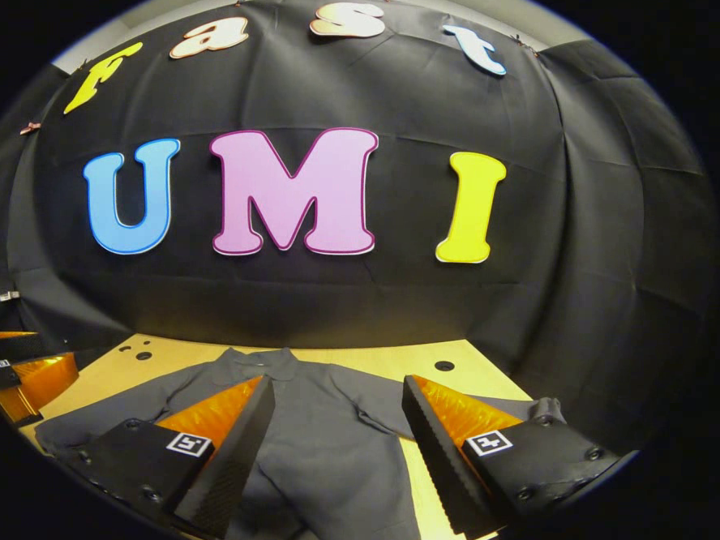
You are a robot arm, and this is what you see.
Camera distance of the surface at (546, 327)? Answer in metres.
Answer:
The depth of the surface at (546, 327) is 0.69 metres.
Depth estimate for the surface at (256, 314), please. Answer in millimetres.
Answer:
The surface at (256, 314) has a depth from the camera of 597 millimetres.
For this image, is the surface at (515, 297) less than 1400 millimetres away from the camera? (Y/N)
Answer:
Y
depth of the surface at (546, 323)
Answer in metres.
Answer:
The z-distance from the camera to the surface at (546, 323) is 0.69 metres.
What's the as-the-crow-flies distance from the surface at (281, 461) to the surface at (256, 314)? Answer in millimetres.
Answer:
The vector from the surface at (281, 461) to the surface at (256, 314) has a length of 415 millimetres.
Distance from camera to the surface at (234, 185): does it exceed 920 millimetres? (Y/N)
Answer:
N
